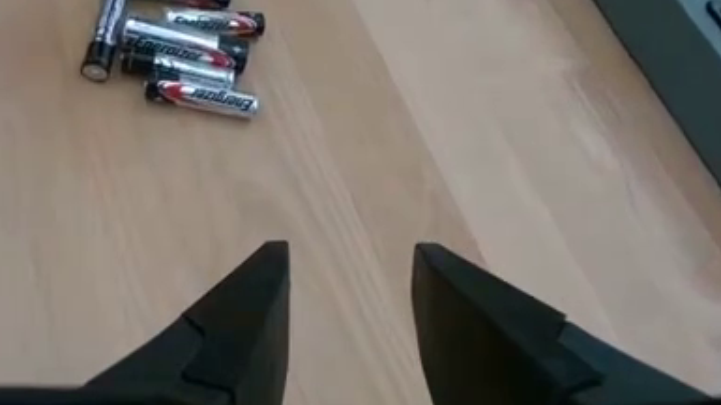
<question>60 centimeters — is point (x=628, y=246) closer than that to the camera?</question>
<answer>yes</answer>
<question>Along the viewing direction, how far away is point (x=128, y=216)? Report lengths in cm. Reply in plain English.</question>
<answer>19.8 centimeters from the camera.</answer>
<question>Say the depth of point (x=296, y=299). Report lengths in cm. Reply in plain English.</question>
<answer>Around 21.1 centimeters.</answer>
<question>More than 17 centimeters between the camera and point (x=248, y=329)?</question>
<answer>no</answer>
